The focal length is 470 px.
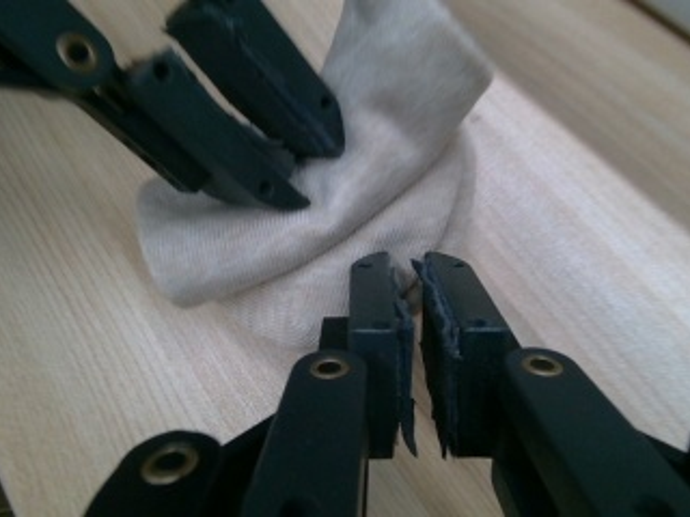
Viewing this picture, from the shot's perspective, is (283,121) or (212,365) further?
(212,365)

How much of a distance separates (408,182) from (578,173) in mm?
62

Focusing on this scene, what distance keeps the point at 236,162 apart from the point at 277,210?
0.55 inches

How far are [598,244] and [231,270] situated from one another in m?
0.09

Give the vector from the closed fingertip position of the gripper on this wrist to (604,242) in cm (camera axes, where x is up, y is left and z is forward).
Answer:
(1.1, -5.3, 0.5)

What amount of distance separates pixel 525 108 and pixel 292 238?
3.21 inches

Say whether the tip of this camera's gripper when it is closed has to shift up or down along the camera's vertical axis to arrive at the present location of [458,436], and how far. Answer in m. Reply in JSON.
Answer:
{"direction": "down", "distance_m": 0.020}

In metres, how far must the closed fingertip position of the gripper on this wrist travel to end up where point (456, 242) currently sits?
0.02

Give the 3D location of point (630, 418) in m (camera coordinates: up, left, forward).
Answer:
(-0.037, -0.066, 0.104)

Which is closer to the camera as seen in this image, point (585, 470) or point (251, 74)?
point (585, 470)

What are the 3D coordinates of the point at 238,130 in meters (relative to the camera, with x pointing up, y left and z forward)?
(0.024, 0.020, 0.089)

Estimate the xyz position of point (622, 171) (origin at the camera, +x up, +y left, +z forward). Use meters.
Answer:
(0.024, -0.075, 0.122)

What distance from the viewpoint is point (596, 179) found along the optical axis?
123 millimetres

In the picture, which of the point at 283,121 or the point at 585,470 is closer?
the point at 585,470

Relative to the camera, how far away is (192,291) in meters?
0.10

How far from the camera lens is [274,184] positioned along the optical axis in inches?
3.69

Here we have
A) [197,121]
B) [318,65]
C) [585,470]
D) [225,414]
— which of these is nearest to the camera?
[585,470]

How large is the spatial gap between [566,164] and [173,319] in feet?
0.38

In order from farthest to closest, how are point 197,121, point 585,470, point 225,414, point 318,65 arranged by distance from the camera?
point 318,65 > point 225,414 > point 197,121 > point 585,470

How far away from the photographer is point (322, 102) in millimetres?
100

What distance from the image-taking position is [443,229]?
0.307 ft

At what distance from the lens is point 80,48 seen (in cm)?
7.1

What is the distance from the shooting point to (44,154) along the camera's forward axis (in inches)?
6.02

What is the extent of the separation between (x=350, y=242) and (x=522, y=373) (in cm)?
4.2

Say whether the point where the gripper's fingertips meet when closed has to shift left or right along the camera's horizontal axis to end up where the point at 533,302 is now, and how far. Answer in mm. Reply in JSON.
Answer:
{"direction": "right", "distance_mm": 33}

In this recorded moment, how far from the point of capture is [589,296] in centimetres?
11.4

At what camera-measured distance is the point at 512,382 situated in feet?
0.20
